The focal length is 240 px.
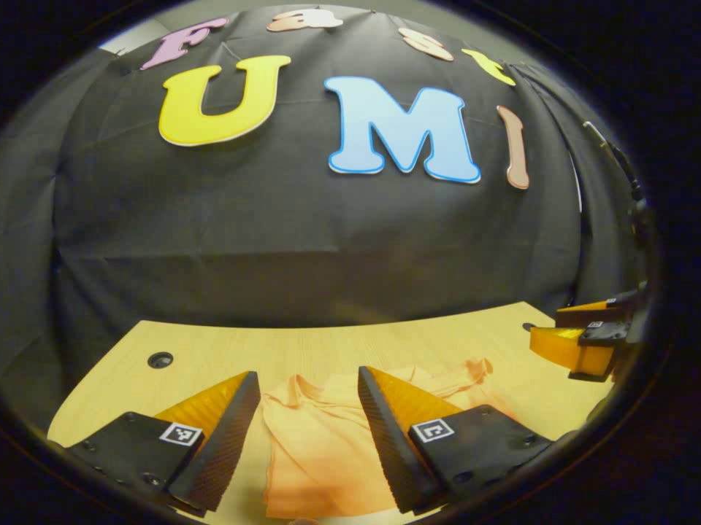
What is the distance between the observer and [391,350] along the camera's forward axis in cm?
42.7

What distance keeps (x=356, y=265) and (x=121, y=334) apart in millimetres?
745

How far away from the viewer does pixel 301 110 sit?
0.425 metres

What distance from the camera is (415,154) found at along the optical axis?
47.3 cm

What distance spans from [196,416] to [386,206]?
0.496 meters

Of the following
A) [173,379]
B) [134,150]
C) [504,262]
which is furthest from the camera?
[504,262]

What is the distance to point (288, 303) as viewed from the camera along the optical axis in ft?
1.612

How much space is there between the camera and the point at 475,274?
1.902 ft

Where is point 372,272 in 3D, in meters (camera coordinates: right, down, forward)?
(0.049, 0.024, 0.511)

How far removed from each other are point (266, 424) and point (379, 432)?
0.243 m

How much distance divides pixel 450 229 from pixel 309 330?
0.422 meters

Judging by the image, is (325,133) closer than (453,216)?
Yes

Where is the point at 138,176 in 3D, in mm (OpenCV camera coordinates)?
(-506, -258, 359)

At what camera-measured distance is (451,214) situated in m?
0.520

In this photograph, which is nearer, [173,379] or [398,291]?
[173,379]

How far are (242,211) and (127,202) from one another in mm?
336

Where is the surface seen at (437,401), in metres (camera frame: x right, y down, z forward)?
(0.047, 0.075, 0.090)

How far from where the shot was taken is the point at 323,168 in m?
0.462

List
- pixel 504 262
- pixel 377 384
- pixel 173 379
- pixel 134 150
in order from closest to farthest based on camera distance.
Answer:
1. pixel 377 384
2. pixel 173 379
3. pixel 134 150
4. pixel 504 262

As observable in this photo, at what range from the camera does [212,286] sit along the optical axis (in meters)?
0.451

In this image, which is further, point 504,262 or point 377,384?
point 504,262

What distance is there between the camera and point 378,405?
91 mm

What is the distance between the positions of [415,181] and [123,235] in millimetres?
727
